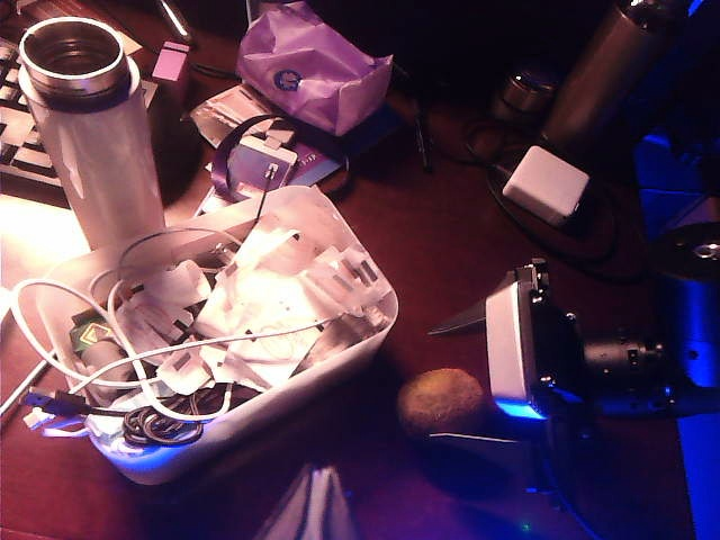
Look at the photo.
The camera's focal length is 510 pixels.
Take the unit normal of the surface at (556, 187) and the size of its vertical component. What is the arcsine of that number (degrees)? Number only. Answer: 89
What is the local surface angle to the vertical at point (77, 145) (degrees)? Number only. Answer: 2
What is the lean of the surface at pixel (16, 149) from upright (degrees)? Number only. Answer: 80
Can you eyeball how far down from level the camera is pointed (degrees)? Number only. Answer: 57
